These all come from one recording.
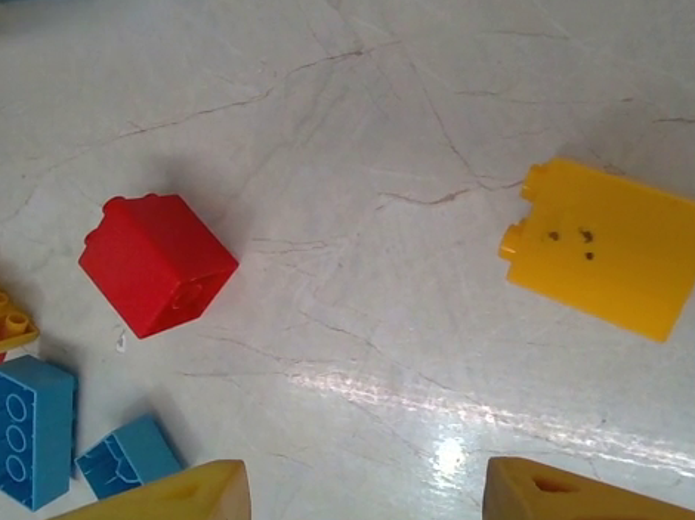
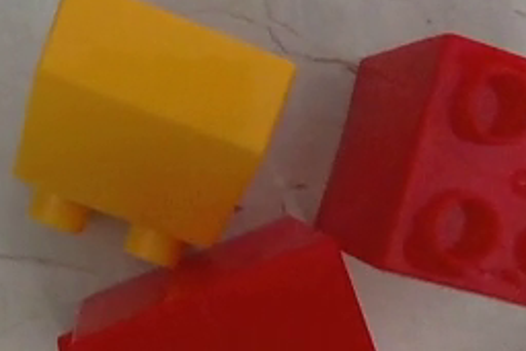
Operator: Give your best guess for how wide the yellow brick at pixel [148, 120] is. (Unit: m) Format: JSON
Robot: {"estimate_m": 0.032}
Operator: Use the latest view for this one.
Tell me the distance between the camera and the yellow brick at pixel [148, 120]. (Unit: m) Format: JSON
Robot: {"estimate_m": 0.107}
